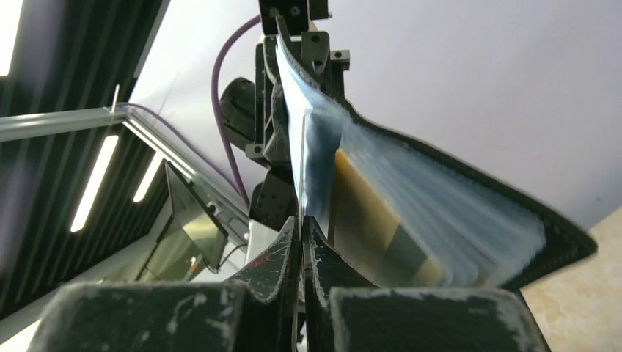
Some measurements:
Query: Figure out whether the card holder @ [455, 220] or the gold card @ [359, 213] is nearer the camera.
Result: The card holder
